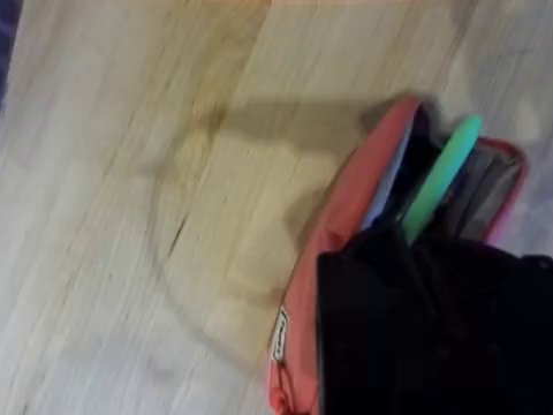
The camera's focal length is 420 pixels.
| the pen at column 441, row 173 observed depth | 18 cm. |
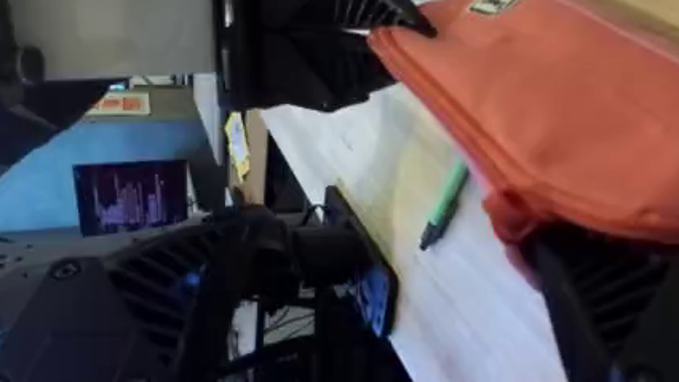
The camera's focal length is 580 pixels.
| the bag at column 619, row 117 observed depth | 18 cm. |
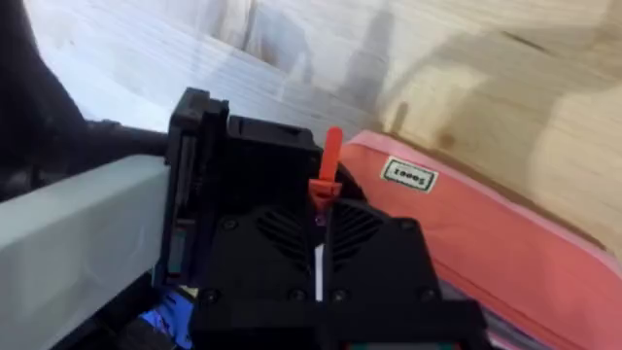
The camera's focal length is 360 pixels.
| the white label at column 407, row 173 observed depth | 26 cm. |
